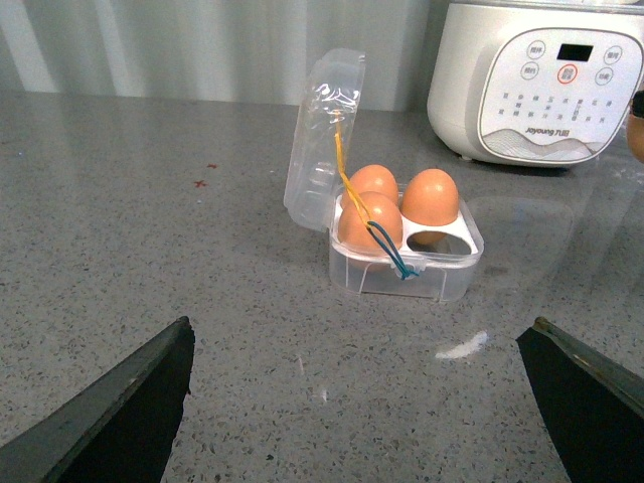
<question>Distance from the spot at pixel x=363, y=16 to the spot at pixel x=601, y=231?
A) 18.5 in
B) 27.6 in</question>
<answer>A</answer>
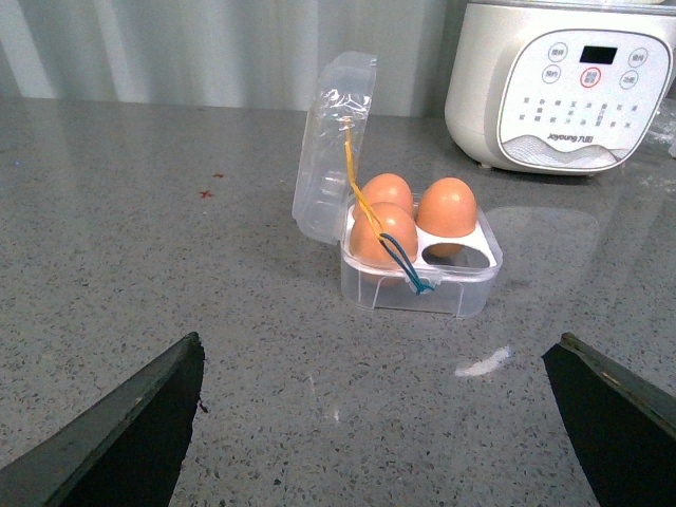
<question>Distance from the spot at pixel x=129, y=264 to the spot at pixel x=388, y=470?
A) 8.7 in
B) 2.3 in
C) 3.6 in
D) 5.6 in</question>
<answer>A</answer>
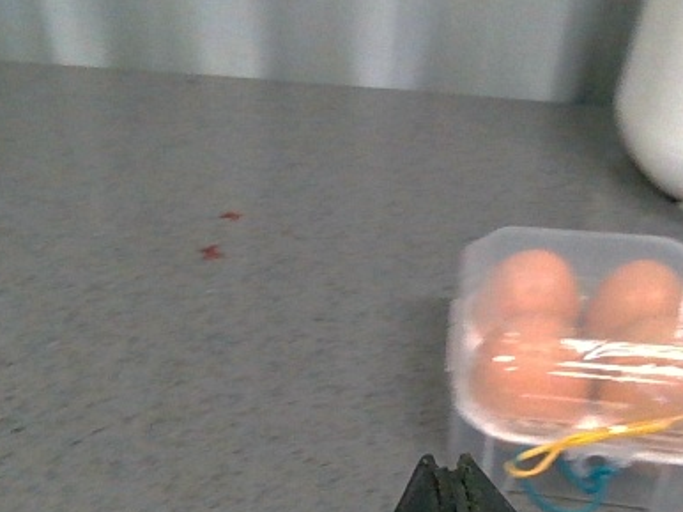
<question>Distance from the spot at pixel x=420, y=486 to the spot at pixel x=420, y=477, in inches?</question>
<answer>0.1 in</answer>
